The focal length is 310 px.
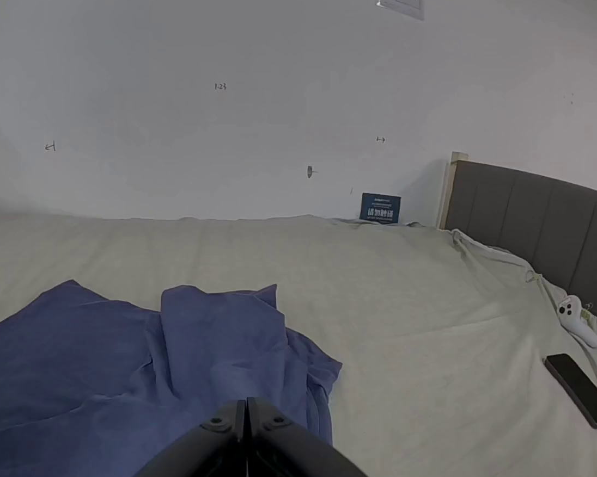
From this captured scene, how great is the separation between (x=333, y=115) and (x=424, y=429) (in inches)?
40.70

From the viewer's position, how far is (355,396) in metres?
0.309

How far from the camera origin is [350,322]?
453 mm

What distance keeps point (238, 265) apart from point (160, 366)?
1.121 ft

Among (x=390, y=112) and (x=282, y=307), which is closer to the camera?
(x=282, y=307)

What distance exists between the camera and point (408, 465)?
228 mm

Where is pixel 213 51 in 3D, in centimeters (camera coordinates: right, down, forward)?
(-26.7, -65.1, 92.0)

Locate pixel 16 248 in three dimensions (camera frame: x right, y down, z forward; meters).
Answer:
(-0.675, 0.008, 0.537)

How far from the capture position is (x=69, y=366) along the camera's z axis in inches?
10.19

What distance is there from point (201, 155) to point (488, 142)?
1.261 metres

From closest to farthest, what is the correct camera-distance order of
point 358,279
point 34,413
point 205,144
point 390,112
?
point 34,413 → point 358,279 → point 205,144 → point 390,112

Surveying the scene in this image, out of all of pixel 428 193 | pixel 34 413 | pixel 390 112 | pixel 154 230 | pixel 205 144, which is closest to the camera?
pixel 34 413

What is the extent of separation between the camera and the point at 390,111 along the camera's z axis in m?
1.121

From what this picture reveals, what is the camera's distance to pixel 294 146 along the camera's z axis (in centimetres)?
108.0

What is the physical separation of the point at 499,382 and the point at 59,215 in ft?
4.402

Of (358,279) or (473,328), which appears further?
(358,279)

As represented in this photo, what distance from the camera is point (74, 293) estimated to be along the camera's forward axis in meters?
0.393

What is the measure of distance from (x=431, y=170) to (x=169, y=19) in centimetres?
115.2

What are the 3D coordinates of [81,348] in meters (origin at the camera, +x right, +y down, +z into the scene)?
(-0.255, 0.129, 0.290)

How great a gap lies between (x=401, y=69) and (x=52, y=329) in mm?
1327

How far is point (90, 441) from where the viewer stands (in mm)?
185

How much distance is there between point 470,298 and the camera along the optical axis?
22.42 inches
